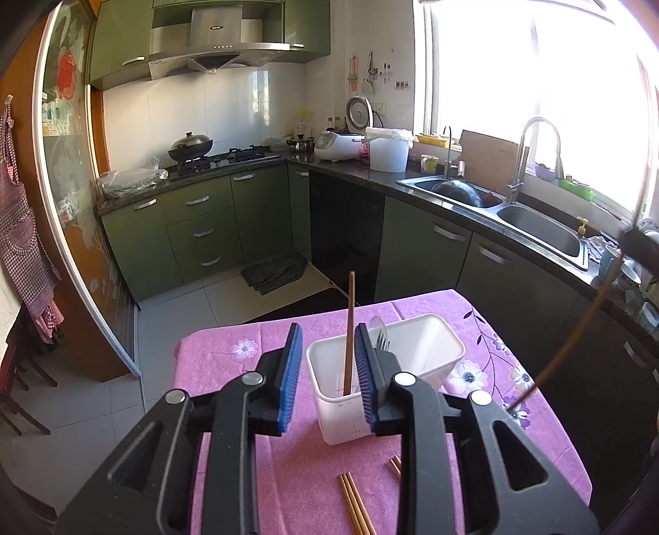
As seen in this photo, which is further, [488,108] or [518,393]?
[488,108]

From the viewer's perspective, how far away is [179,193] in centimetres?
126.4

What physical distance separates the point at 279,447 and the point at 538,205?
50.81 inches

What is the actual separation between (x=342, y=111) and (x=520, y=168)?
1.327m

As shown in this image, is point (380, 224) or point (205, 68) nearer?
point (380, 224)

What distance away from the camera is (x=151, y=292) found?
1431 mm

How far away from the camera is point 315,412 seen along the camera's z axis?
0.309 metres

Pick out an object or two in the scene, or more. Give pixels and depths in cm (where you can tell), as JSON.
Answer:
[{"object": "brown wooden chopstick", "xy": [349, 333]}, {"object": "white rectangular plastic holder", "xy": [428, 342], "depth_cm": 25.0}]

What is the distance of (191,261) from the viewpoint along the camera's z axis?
1.519 meters

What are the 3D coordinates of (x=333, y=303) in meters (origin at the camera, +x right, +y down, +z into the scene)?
(0.039, 0.205, 1.555)

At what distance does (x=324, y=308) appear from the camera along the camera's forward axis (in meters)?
1.510

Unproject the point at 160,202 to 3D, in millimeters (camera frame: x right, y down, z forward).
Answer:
(-976, -393, 1212)

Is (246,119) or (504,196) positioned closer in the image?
(504,196)

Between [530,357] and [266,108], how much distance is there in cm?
233.6

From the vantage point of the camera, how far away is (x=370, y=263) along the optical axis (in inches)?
48.06

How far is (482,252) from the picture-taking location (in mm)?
663

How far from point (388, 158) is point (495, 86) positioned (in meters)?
0.798

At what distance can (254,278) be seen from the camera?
1.760 metres
